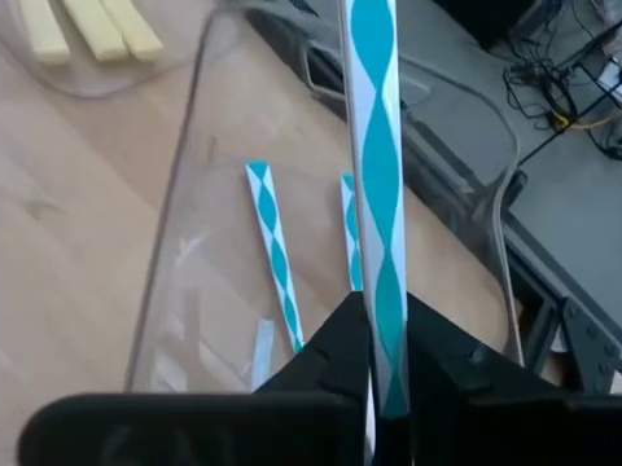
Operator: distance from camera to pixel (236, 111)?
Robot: 11.5 inches
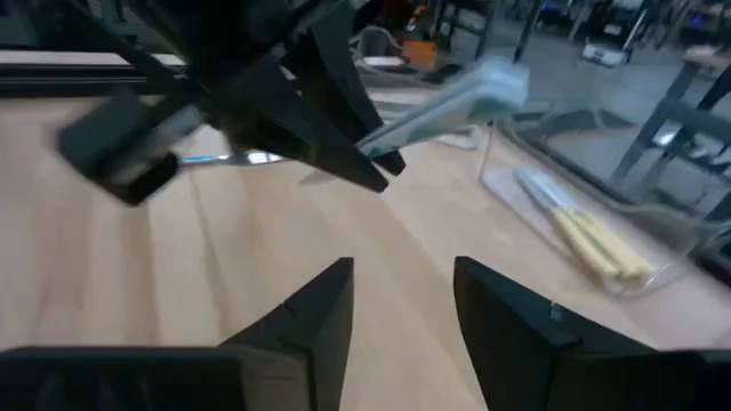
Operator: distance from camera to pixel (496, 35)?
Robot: 158.9 inches
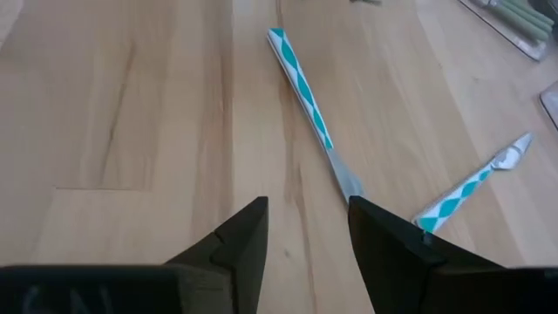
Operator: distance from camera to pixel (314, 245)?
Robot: 6.9 inches
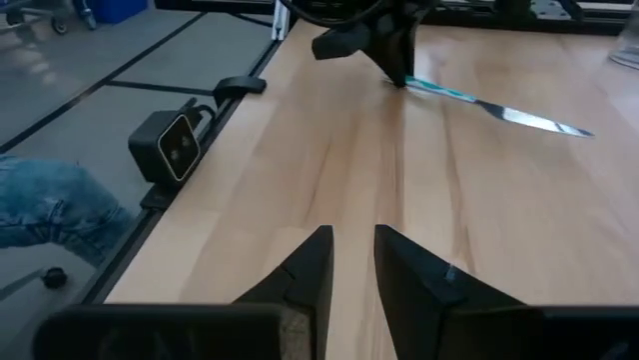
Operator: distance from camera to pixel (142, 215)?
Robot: 9.8 inches
